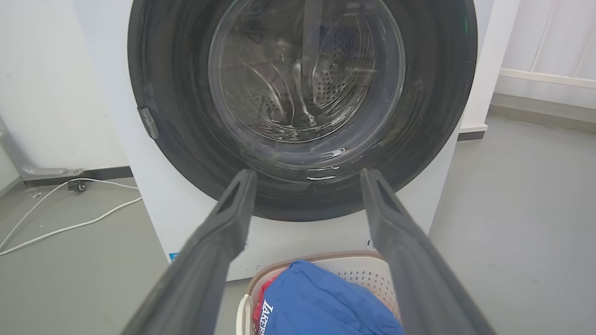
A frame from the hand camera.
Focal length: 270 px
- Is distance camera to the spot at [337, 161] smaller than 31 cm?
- no
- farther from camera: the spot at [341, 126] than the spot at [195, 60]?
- yes
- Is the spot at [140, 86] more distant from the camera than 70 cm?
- no
